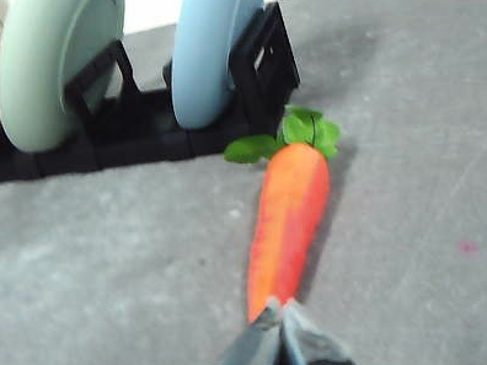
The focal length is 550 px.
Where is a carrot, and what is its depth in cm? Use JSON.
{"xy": [295, 188], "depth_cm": 32.9}
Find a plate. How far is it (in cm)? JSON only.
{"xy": [67, 12], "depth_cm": 40.9}
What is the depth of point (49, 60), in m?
0.41
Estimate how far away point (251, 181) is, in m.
0.41
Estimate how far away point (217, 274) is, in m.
0.34
